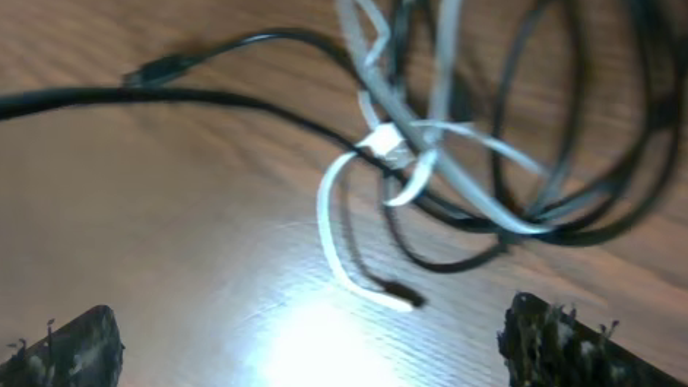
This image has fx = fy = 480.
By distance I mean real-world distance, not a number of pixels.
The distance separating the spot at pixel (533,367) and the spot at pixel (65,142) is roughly 35 centimetres.
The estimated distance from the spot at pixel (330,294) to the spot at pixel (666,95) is 19 centimetres.
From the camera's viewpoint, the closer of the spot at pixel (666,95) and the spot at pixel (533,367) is the spot at pixel (533,367).
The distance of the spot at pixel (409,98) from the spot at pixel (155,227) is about 19 centimetres.
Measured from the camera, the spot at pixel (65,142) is 33 centimetres away.
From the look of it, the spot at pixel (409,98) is 25 centimetres from the camera.
